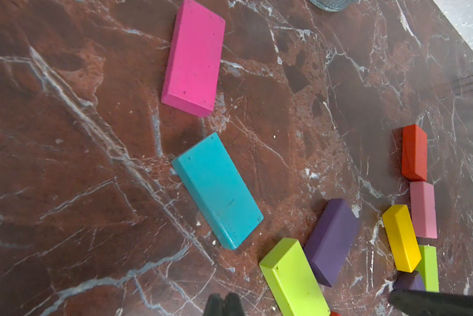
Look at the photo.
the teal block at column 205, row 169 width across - 0.031 meters
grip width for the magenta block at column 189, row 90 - 0.031 meters
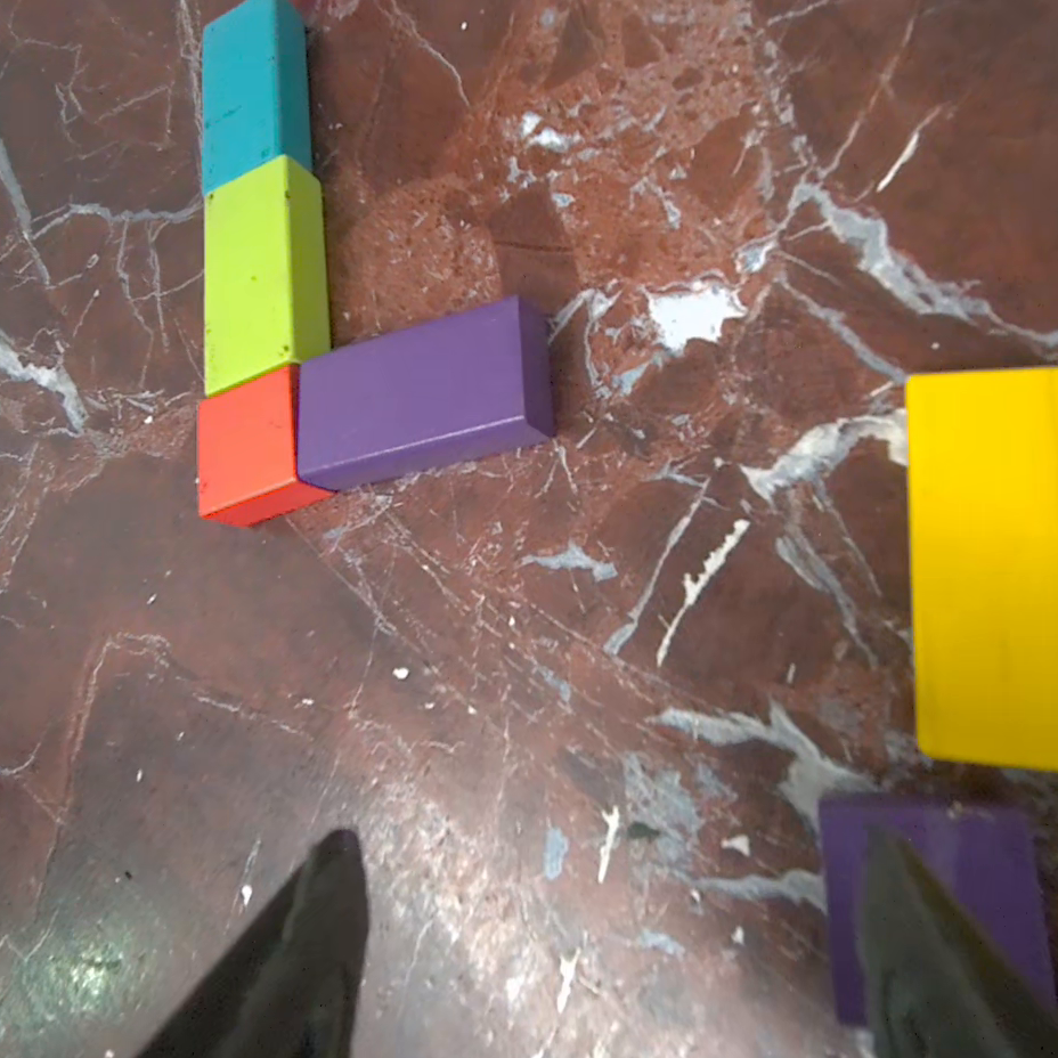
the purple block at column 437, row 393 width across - 0.031 meters
